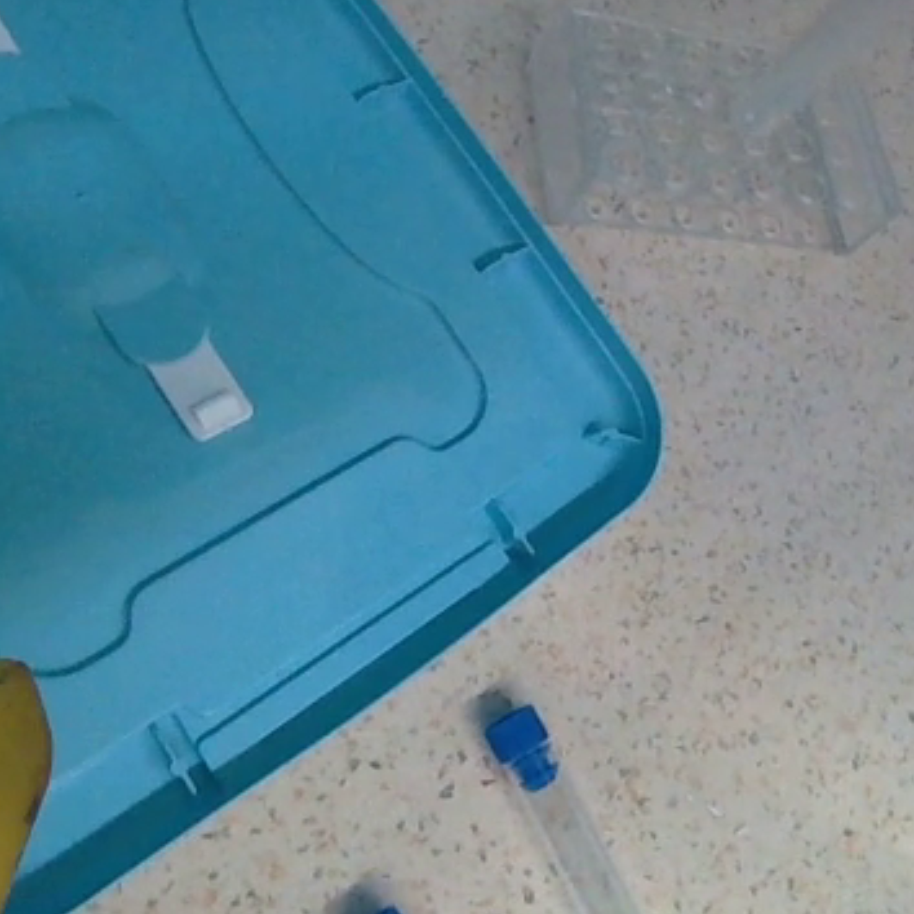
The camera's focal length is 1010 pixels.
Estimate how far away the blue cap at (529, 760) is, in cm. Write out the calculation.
Actual span ≈ 2.0 cm
Edges: (507, 716), (542, 786)
Span in the image = √((542 − 507)² + (786 − 716)²) = 78 px
Distance from the camera = focal length × actual span ÷ span in the image = 1010 × 2.0 ÷ 78 = 25.9 cm
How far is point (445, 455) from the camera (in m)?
0.30
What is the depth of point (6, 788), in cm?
8.8
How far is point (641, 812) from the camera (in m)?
0.28
